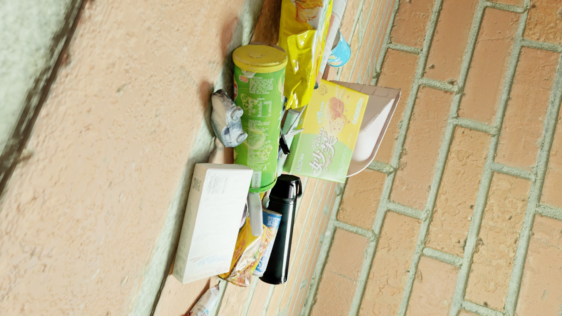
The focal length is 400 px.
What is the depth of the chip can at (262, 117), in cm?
57.9
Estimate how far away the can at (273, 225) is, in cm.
84.1
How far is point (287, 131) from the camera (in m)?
0.817
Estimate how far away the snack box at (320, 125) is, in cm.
88.1
